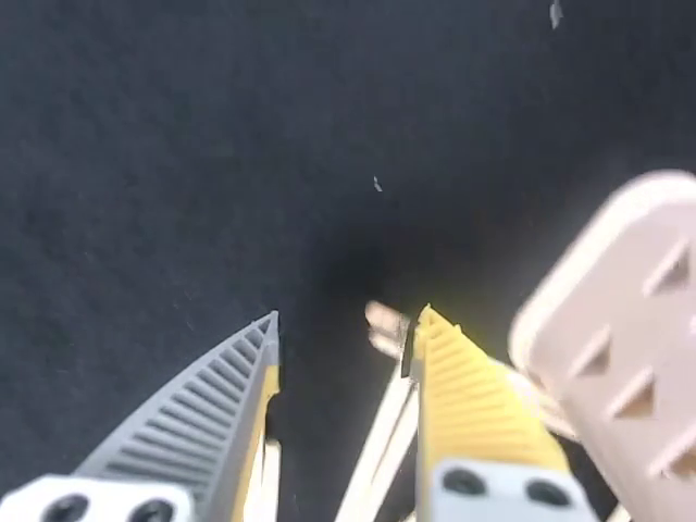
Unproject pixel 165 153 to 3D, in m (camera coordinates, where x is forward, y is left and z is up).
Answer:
(0.120, 0.041, 0.024)

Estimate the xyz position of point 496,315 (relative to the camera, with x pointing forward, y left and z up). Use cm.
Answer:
(14.1, -4.6, -1.7)

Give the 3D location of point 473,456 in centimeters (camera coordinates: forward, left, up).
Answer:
(8.4, -2.3, -3.4)

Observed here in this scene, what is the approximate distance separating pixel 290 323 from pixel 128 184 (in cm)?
5.6

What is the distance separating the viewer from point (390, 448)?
0.159 m

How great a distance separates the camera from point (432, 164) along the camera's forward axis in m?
0.123

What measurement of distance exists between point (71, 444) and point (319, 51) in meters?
0.137

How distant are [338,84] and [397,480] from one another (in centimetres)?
12.6

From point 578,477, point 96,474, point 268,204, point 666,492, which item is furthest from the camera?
point 578,477

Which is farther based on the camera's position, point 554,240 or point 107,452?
point 554,240

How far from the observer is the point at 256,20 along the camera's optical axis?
0.359ft

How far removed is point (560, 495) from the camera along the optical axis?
0.075 meters

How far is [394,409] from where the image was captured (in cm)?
15.3

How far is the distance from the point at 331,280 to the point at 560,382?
0.212 ft

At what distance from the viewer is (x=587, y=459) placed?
0.164 meters

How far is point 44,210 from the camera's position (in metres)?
0.124

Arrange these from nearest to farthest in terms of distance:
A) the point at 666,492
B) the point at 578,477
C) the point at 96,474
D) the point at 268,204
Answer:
the point at 96,474 → the point at 666,492 → the point at 268,204 → the point at 578,477

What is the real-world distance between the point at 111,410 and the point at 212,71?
4.07 inches

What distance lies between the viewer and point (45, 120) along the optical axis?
0.380 ft

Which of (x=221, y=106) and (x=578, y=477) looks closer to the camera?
(x=221, y=106)

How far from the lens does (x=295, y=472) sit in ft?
0.528

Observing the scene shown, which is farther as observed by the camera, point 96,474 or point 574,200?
point 574,200

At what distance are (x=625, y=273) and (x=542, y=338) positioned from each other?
29mm
